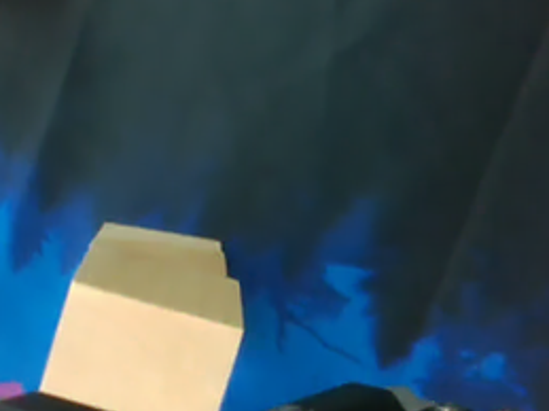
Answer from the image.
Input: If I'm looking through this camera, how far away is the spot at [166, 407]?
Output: 320 mm
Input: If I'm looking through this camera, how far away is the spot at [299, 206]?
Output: 492 mm
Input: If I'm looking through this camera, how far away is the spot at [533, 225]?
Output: 501 mm
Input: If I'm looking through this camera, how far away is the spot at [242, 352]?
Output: 503 mm
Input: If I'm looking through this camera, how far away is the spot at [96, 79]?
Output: 475 mm
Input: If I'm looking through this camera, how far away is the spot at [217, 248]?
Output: 467 mm
